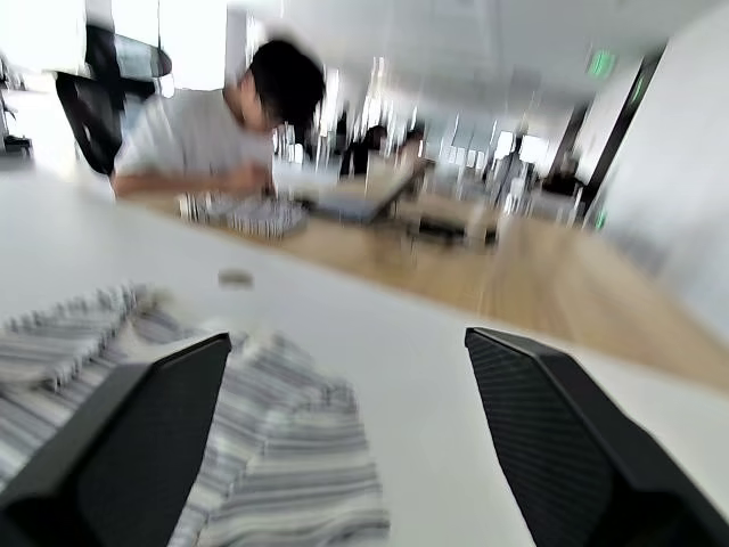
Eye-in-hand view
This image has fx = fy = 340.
* **point x=604, y=455 range from camera (m):** 0.05
* **line length point x=261, y=138 to point x=213, y=341 (m):** 0.95
* **farther object (point x=306, y=446 | point x=213, y=341):** point x=306, y=446
* **point x=265, y=433 depth estimate (m):** 0.26
* **point x=261, y=138 camera range (m):** 0.91
* **farther from lens, point x=65, y=380 or point x=221, y=117:** point x=221, y=117
